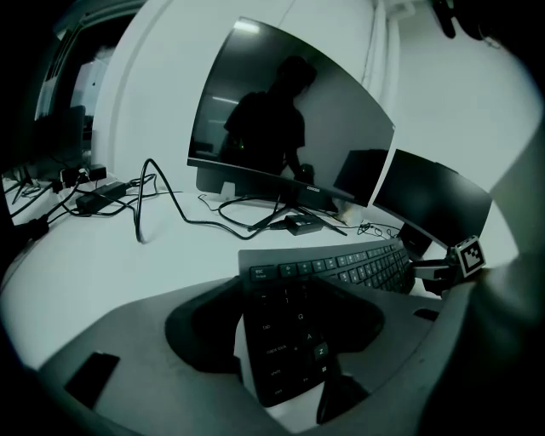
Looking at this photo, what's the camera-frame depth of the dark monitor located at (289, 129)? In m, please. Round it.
0.25 m
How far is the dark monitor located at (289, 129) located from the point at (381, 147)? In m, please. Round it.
0.38 m
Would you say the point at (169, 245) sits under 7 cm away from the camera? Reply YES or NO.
NO
